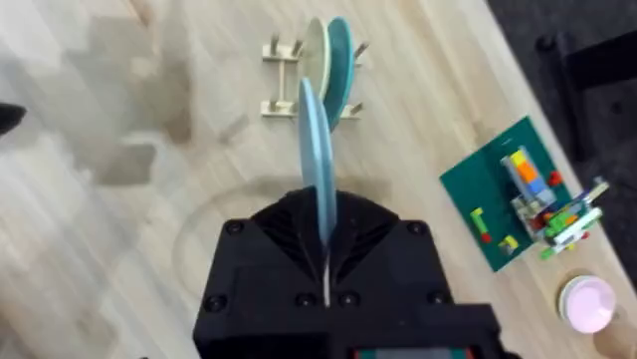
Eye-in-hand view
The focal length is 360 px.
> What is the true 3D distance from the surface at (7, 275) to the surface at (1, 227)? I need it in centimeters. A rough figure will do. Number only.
5
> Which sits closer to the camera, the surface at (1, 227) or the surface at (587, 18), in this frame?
surface at (1, 227)
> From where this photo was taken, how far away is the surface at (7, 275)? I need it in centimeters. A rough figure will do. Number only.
41
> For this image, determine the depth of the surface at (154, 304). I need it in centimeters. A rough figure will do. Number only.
44
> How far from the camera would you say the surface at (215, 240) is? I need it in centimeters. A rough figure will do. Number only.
45
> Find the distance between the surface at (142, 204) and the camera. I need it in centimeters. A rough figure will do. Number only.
43
